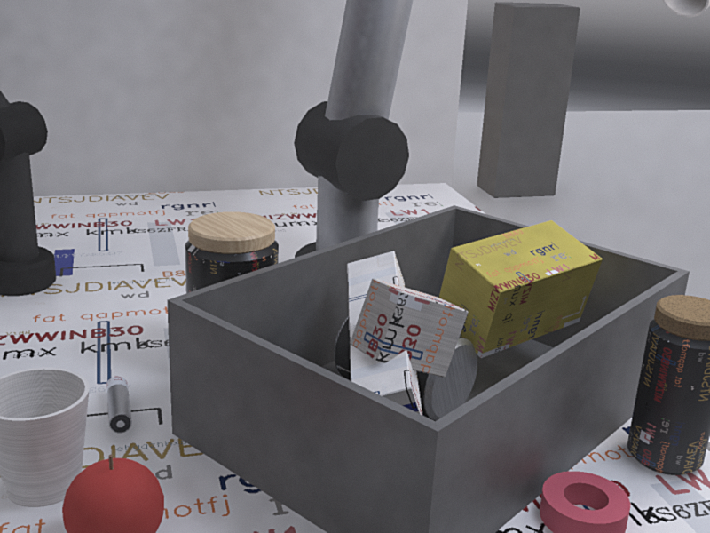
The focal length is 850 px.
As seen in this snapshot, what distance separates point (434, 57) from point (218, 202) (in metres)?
0.419

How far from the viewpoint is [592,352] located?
64.6cm

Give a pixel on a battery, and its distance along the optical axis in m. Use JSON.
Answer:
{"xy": [118, 404], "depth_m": 0.705}

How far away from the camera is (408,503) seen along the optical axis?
0.532m

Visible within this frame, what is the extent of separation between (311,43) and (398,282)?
0.700m

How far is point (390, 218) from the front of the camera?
4.136 ft

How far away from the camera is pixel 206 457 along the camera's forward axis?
2.208ft

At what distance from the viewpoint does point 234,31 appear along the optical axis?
1.276m

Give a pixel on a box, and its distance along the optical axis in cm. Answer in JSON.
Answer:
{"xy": [519, 285], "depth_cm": 70.4}

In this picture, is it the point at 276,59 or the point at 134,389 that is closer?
the point at 134,389

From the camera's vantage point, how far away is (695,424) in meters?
0.655

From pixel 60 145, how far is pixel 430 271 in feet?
2.151

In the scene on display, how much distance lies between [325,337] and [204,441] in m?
0.178

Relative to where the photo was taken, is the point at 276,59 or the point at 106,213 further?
the point at 276,59

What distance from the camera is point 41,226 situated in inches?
45.64

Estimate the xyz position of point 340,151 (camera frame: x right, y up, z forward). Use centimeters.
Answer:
(-1.5, 12.1, 90.0)

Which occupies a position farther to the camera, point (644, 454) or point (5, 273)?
point (5, 273)

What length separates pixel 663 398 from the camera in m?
0.655

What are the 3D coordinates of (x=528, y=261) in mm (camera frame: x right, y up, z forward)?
(149, 4, 734)
